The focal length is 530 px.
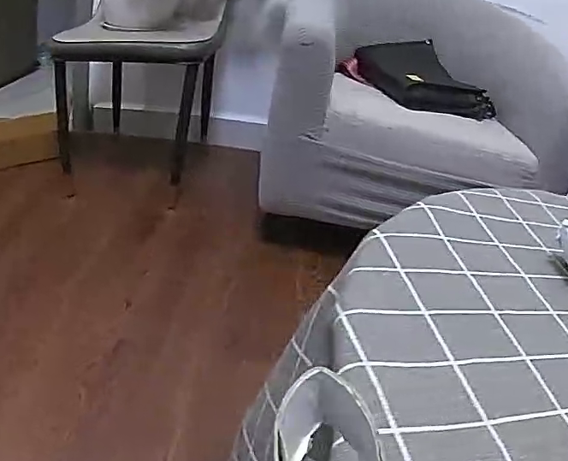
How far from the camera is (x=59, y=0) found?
2604mm

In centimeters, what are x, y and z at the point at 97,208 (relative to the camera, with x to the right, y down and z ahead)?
(-47.8, -7.5, 130.6)

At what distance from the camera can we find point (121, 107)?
1.636 meters

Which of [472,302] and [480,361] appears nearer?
[480,361]

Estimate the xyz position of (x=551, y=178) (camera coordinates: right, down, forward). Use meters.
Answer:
(0.578, -0.142, 1.056)

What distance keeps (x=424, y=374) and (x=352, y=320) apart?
3.8 cm

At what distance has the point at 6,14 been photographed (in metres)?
2.176

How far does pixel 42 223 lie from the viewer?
1.220 m

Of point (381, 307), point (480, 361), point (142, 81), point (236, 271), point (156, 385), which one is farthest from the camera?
point (142, 81)

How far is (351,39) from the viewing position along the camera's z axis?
1.379 meters

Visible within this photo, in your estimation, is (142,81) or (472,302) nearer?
(472,302)

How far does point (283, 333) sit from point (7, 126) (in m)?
1.197

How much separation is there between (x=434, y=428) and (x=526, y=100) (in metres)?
1.188

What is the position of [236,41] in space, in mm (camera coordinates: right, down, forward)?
(-155, -606, 1589)

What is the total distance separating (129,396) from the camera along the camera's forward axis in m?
0.798

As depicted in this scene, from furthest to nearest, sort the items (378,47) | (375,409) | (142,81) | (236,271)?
1. (142,81)
2. (378,47)
3. (236,271)
4. (375,409)

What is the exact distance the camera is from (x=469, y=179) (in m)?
1.075

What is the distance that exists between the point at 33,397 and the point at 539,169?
1.096 m

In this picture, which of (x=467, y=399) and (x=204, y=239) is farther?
(x=204, y=239)

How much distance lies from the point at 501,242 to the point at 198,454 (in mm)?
587

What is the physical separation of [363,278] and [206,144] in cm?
156.0

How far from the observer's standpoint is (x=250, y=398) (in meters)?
0.829

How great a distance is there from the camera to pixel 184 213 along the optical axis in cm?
132.5
